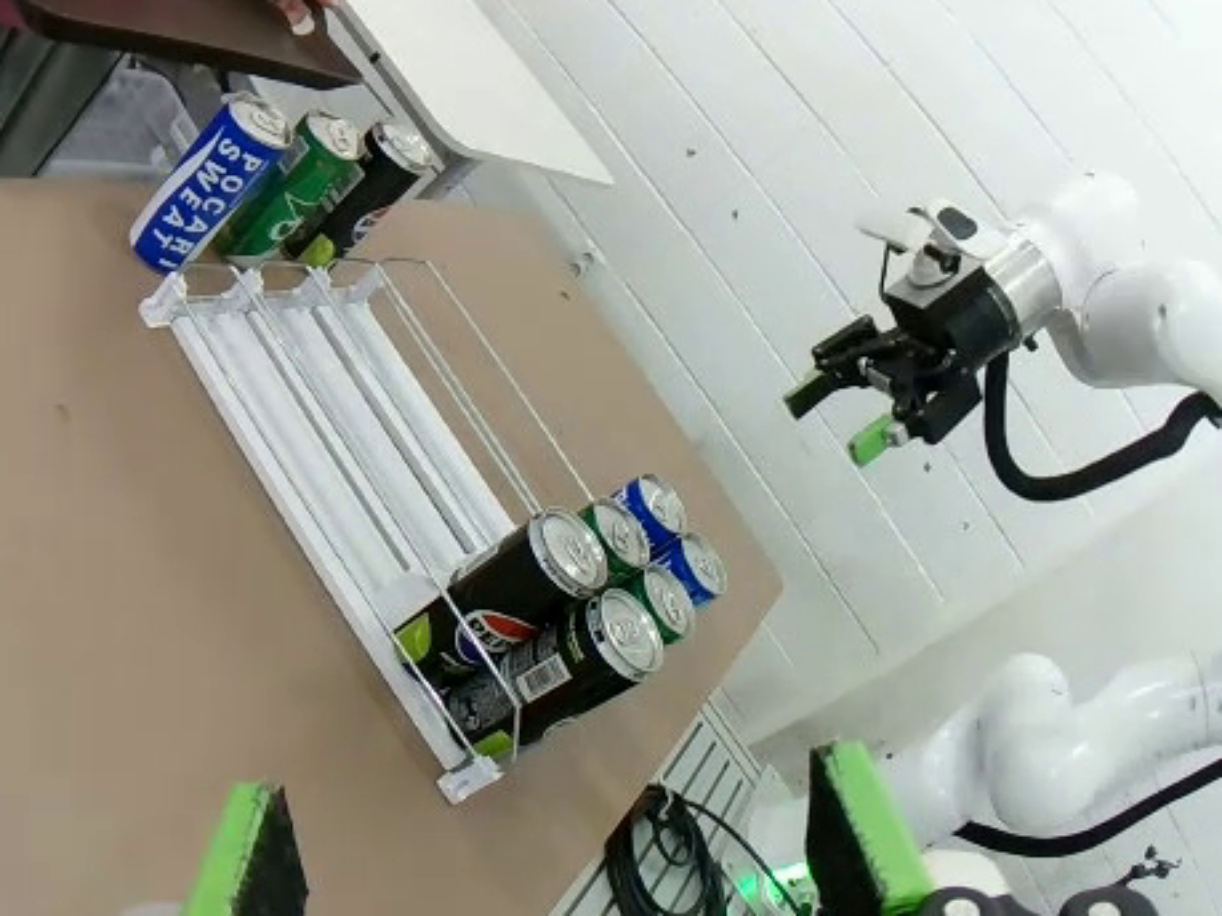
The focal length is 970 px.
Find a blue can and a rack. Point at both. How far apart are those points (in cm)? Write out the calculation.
Blue can: pixel (650, 499), depth ≈ 66.7 cm
Rack: pixel (355, 422), depth ≈ 68.8 cm
Offset across the image ≈ 21.9 cm
Depth offset = 68.8 − 66.7 = 2.1 cm
Total distance = √(offset across the image² + depth offset²) = √(21.9² + 2.1²) = 22.0 cm
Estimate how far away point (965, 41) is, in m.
1.81
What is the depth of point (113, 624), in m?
0.45
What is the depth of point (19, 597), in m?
0.41
